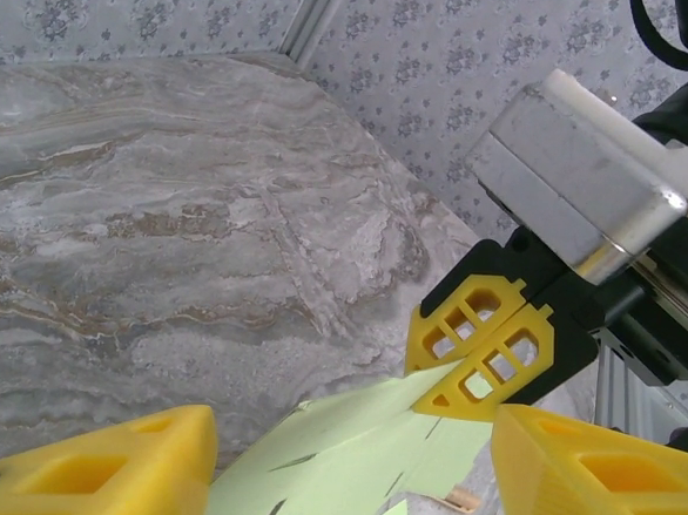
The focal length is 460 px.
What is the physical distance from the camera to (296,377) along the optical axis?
1.258 feet

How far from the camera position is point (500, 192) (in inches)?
3.99

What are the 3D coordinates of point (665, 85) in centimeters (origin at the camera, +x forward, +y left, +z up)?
(59.8, -42.3, 22.8)

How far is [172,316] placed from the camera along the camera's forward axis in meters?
0.36

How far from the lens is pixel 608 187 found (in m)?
0.09

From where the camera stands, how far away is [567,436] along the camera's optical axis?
74 millimetres

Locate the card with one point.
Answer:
[342,456]

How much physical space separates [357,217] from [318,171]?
0.268 ft

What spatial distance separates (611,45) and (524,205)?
66.3 cm

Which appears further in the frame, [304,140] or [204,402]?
[304,140]

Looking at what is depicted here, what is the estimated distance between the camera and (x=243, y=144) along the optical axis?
21.63 inches

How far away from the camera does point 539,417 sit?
8.1 centimetres

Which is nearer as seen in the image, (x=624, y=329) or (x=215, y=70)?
(x=624, y=329)

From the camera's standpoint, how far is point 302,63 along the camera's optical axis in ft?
2.74

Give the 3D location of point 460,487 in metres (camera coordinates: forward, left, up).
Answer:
(0.397, -0.101, -0.200)

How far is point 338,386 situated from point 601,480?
34.4 cm

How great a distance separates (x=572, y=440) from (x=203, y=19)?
0.68 meters

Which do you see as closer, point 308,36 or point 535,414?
point 535,414
